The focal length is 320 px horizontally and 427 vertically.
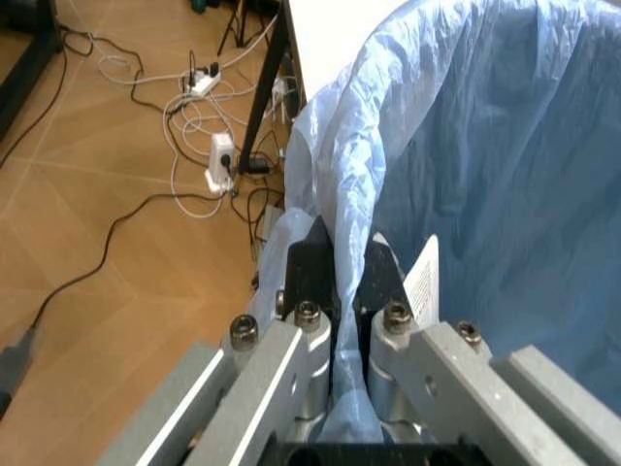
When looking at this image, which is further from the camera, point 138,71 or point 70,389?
point 138,71

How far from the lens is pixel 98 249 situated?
3.065 feet

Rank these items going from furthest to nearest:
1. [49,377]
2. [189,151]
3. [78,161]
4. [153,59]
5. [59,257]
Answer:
[153,59] → [189,151] → [78,161] → [59,257] → [49,377]

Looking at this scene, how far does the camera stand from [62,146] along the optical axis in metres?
1.09

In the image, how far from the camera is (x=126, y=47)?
1.51m

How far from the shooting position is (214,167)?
116.5 cm

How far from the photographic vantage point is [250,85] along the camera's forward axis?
1667 millimetres

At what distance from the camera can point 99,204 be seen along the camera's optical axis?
1.02 metres

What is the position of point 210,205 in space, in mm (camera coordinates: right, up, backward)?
(-362, 82, -1159)

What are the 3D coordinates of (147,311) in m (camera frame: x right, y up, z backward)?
(-0.456, -0.163, -0.888)

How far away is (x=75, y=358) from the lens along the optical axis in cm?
77.1

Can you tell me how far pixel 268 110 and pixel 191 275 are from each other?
797 mm

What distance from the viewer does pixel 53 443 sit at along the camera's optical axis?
2.221 ft

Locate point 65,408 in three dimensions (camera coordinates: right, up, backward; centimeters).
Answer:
(-55.9, -30.0, -71.3)

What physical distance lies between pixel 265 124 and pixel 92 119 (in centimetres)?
69.5

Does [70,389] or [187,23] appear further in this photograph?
[187,23]

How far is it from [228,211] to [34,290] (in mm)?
583

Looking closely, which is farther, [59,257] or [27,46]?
[27,46]

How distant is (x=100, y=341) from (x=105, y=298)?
3.90 inches

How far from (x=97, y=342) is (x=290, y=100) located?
1.12 meters

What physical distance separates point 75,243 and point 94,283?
0.13m

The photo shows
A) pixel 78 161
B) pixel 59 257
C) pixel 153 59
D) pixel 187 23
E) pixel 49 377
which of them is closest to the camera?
pixel 49 377

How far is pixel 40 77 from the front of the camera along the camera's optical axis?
122.7 centimetres
